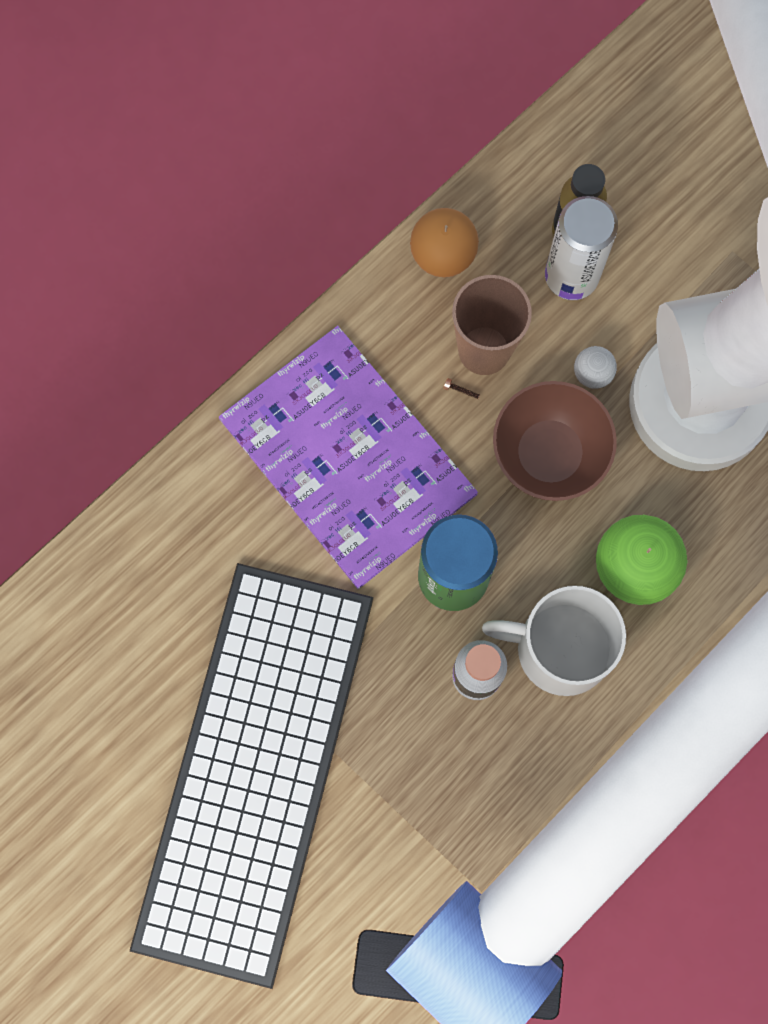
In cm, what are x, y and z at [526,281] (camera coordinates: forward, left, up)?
(161.4, -13.8, 22.3)

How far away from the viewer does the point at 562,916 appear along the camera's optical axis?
3.476 ft

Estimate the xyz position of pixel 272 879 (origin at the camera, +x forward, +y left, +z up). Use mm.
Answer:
(1474, 98, -324)

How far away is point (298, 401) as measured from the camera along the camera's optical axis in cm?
157.6

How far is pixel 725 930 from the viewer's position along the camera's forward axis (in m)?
2.306

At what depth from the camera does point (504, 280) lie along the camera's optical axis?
4.921ft

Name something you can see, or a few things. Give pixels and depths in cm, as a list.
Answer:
- bowl (554,440): 157.4 cm

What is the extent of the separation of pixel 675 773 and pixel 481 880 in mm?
482

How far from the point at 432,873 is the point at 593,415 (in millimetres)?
445

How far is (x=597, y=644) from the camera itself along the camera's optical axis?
1.532 meters

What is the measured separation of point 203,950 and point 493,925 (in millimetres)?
471

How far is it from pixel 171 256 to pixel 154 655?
111.6 centimetres

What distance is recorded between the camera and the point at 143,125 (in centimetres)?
256.3

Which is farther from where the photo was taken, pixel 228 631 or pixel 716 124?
pixel 716 124

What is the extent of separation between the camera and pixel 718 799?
7.693ft

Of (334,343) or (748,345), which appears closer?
(748,345)

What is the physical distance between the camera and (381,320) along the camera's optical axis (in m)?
1.605

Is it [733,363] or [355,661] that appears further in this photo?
[355,661]
